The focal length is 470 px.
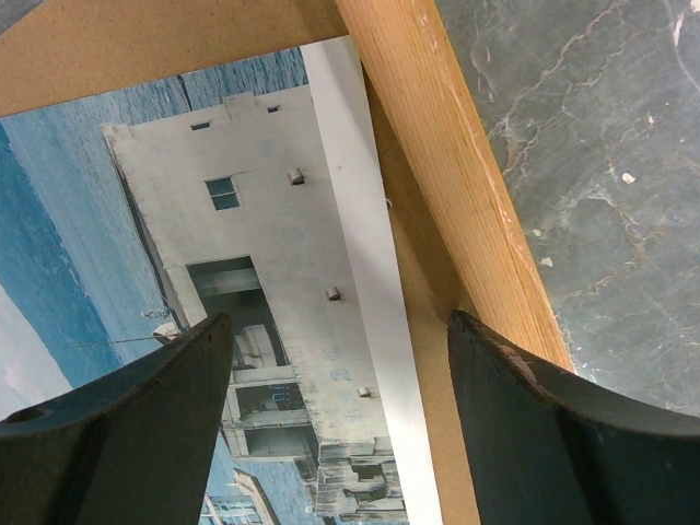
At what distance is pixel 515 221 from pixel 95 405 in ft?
0.367

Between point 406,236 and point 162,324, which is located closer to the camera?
point 406,236

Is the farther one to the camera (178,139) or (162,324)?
(162,324)

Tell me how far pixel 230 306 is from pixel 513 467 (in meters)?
0.102

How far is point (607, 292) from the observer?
0.467 feet

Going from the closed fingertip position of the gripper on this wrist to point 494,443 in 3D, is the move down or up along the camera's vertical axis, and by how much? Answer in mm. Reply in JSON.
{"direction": "down", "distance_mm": 20}

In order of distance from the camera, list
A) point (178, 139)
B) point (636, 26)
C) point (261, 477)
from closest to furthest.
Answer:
point (636, 26), point (178, 139), point (261, 477)

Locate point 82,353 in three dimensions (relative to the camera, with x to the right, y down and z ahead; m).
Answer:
(-0.100, 0.034, 0.175)

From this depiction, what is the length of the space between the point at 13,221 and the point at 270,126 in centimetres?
9.5

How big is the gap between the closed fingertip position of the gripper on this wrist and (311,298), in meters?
0.013

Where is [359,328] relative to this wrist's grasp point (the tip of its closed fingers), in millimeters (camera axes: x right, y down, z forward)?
(7, 3, 7)

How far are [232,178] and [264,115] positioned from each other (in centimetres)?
2.1

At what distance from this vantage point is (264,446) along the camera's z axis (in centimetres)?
18.5

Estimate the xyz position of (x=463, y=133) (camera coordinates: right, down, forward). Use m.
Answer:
(0.029, -0.033, 0.123)

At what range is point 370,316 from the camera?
0.504ft

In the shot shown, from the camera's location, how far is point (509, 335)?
0.145m

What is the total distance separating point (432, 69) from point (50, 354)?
16.9cm

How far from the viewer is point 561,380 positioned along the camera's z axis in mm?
90

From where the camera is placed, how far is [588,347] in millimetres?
151

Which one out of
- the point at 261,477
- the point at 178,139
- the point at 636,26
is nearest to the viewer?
the point at 636,26

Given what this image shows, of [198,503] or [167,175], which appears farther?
[167,175]

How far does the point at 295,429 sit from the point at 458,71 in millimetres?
136

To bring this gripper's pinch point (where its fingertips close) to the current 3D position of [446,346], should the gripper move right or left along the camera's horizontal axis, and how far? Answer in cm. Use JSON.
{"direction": "right", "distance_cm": 3.6}

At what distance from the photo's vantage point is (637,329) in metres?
0.147

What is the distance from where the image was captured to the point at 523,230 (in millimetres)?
137

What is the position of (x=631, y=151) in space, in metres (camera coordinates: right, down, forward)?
(0.074, -0.029, 0.124)

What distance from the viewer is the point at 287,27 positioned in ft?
0.395
